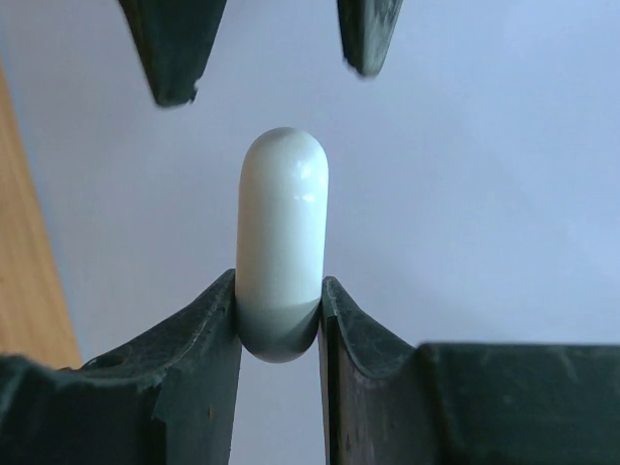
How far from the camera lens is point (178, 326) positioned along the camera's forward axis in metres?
0.096

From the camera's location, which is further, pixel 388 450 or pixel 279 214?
pixel 279 214

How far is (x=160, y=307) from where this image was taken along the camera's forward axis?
1.766 feet

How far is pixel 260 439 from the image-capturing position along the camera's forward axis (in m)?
0.549

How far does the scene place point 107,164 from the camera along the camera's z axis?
52.7cm

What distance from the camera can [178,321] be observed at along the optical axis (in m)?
0.100

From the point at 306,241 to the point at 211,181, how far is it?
438 mm

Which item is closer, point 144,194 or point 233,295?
point 233,295

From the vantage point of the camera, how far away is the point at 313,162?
0.113 meters

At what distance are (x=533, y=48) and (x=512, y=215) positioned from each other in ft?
0.636

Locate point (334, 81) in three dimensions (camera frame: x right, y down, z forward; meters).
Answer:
(0.029, -0.183, 0.524)

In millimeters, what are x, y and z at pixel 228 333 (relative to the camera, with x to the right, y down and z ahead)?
(-21, 25, 108)

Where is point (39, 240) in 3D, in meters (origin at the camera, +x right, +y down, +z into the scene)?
(-0.327, 0.010, 0.510)

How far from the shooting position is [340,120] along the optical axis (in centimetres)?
52.7

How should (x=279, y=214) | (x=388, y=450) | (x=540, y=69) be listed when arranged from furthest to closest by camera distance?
(x=540, y=69) > (x=279, y=214) > (x=388, y=450)

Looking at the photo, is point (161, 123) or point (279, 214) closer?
point (279, 214)

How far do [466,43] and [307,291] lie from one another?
49.0 centimetres

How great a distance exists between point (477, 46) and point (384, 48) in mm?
469

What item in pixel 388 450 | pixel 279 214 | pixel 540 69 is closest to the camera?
pixel 388 450

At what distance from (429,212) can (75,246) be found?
441mm

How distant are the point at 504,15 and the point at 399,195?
239mm

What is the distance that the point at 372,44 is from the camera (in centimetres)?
10.1

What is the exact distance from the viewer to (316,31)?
0.523m
